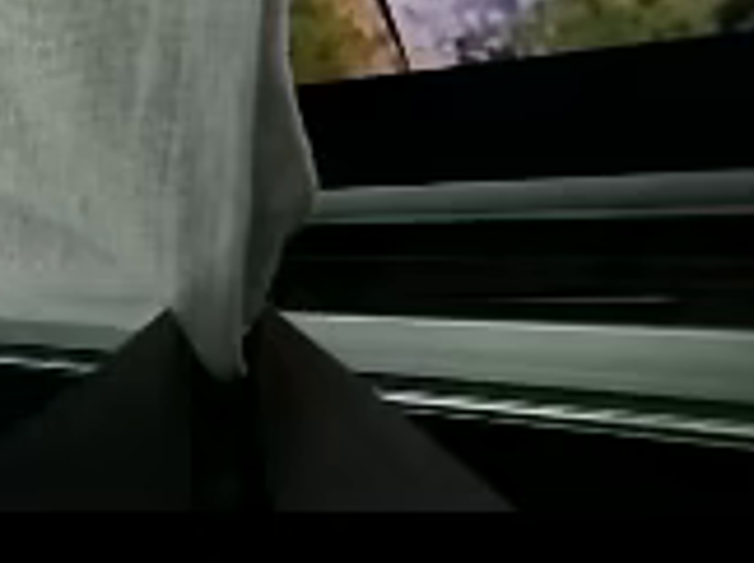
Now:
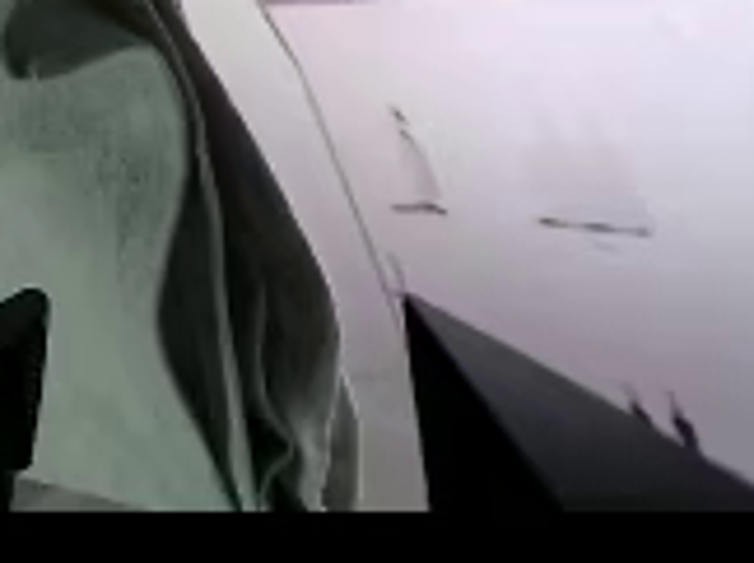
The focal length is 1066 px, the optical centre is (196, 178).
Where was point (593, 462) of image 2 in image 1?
on the gripper
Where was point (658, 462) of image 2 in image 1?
on the gripper
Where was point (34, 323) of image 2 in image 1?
on the gripper
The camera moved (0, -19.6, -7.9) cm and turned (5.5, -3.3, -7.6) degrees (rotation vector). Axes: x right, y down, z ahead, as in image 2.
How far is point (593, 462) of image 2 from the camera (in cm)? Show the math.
Match in image 1: it moves with the camera, so can't triangulate
Estimated depth ≈ 12.9 cm
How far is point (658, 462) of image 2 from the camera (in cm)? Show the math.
Match in image 1: it moves with the camera, so can't triangulate
Estimated depth ≈ 13.0 cm
